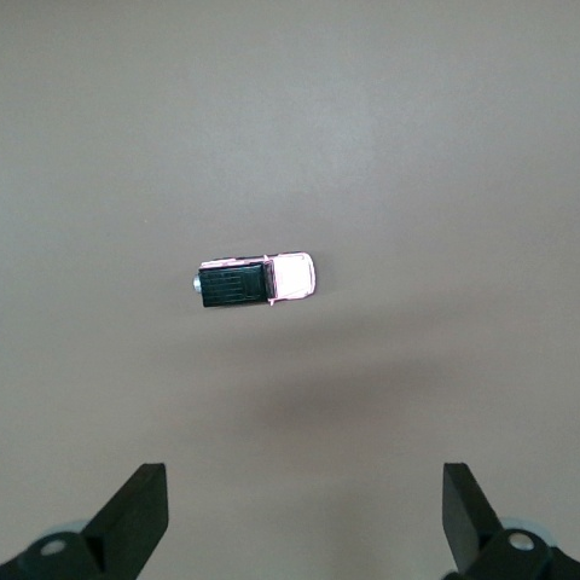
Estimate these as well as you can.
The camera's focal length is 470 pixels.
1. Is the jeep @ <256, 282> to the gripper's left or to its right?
Left
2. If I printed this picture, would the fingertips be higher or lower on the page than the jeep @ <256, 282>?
Lower
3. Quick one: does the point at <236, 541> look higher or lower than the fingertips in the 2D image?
Lower
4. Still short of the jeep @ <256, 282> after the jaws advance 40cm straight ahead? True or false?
False
